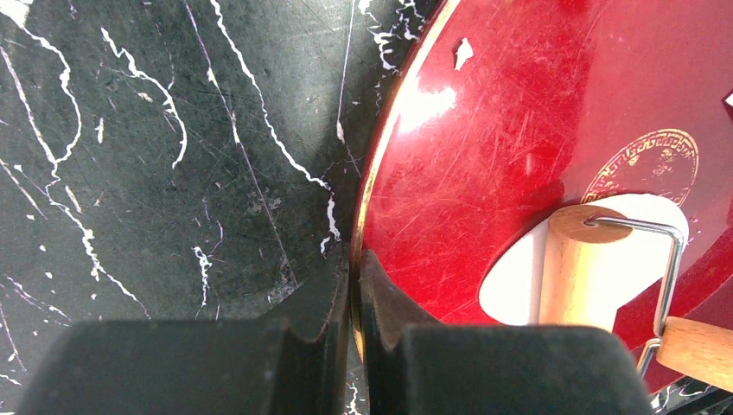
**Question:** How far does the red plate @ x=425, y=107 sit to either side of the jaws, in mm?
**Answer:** 24 mm to the right

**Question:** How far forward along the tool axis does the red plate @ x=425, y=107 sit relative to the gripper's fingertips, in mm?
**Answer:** 25 mm

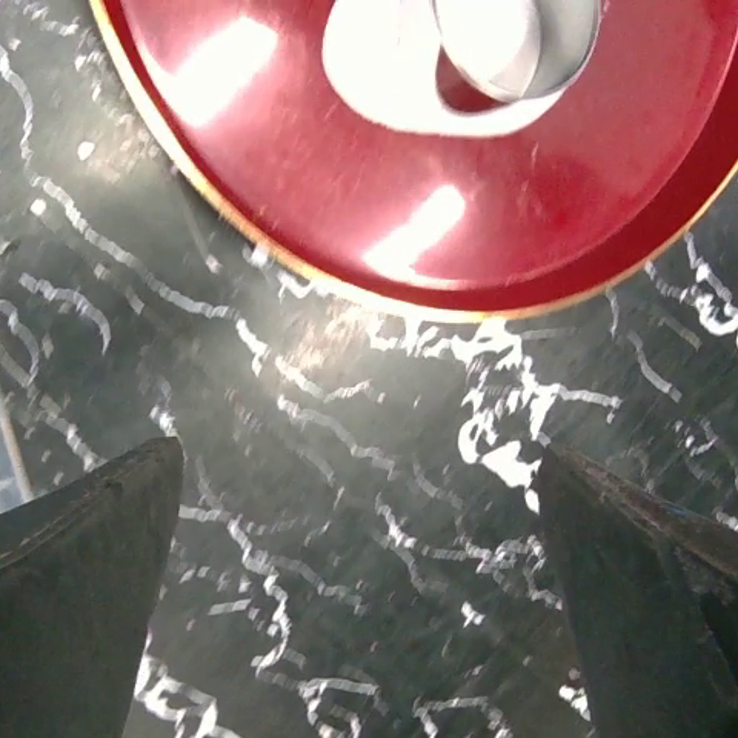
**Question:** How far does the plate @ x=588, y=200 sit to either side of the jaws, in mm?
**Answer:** 105 mm to the right

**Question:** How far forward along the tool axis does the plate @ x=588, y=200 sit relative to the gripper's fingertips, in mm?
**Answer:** 175 mm

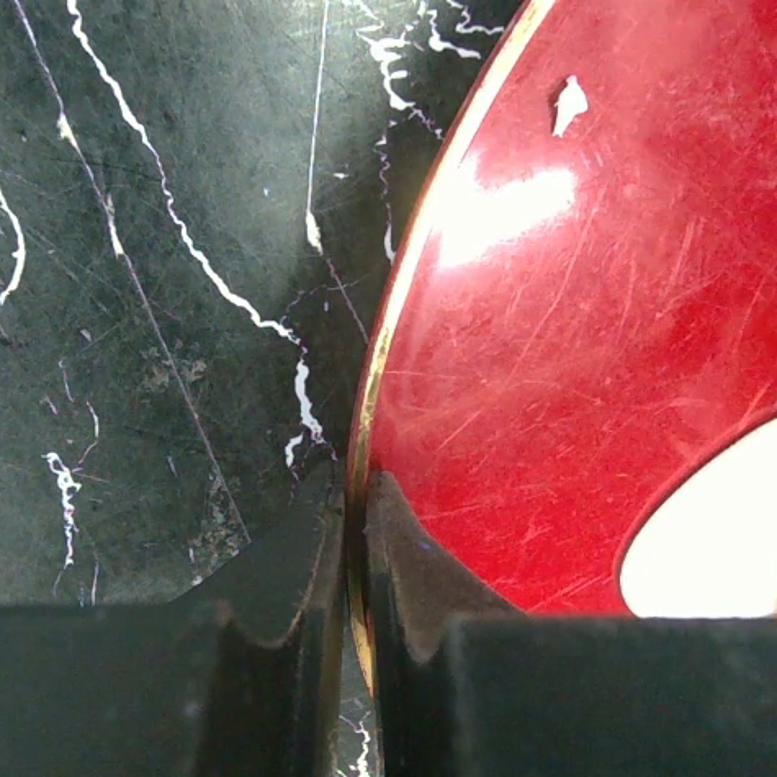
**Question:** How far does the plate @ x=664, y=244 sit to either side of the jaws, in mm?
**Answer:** 62 mm to the right

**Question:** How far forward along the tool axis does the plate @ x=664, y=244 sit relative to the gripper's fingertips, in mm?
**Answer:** 31 mm

